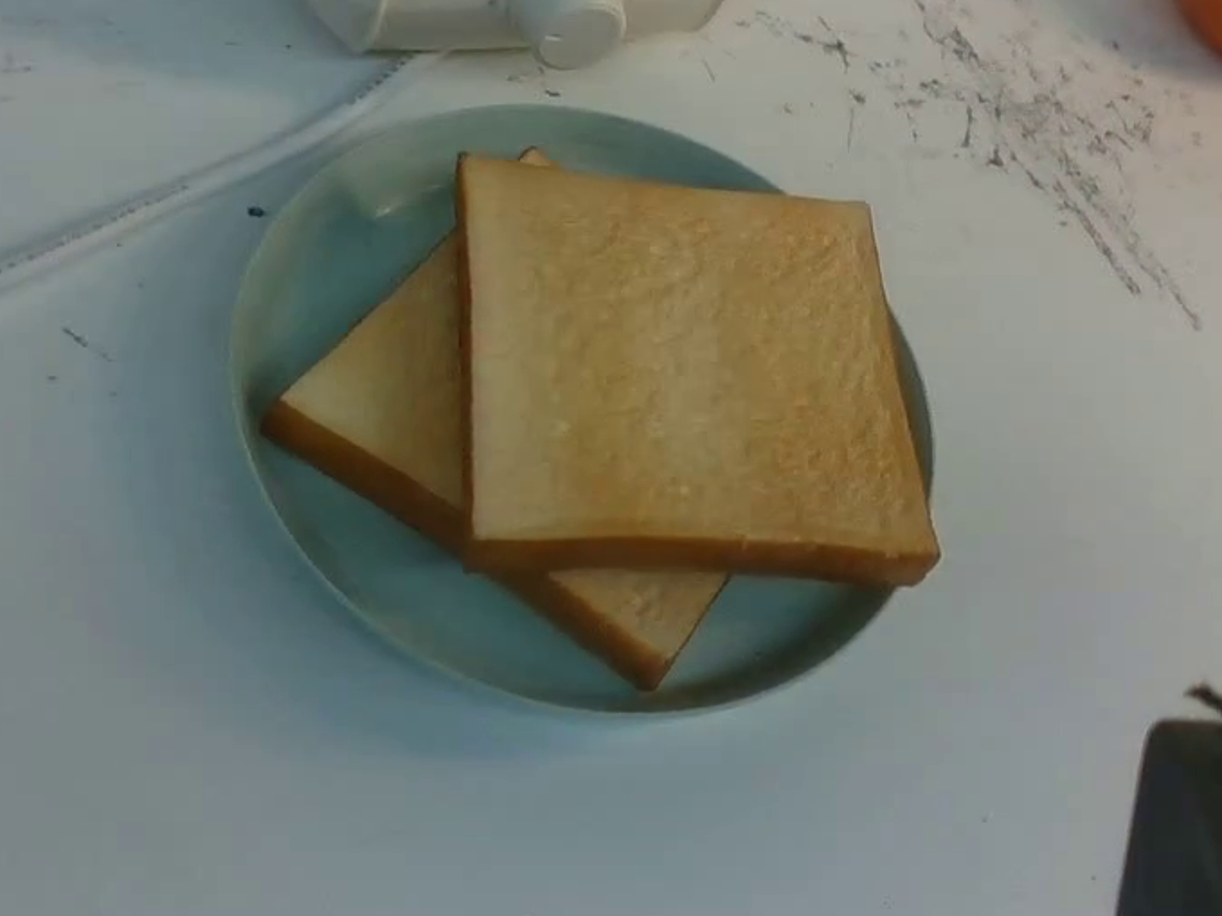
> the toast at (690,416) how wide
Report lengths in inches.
4.5 inches or so.
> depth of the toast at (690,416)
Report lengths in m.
It's about 0.401 metres away.
